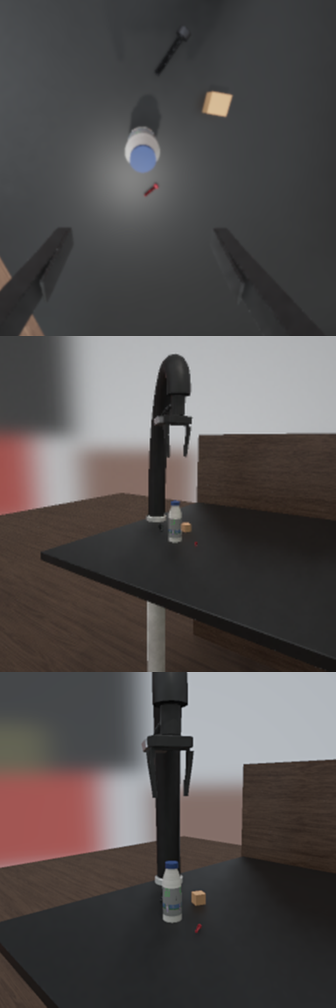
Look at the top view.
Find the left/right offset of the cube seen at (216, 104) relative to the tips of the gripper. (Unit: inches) 4.3 inches right.
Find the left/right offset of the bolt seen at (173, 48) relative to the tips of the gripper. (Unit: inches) 1.7 inches right.
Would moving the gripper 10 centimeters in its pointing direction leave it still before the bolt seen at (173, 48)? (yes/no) Yes.
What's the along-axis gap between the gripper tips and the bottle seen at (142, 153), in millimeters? 154 millimeters.
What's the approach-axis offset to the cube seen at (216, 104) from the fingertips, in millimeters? 268 millimeters.
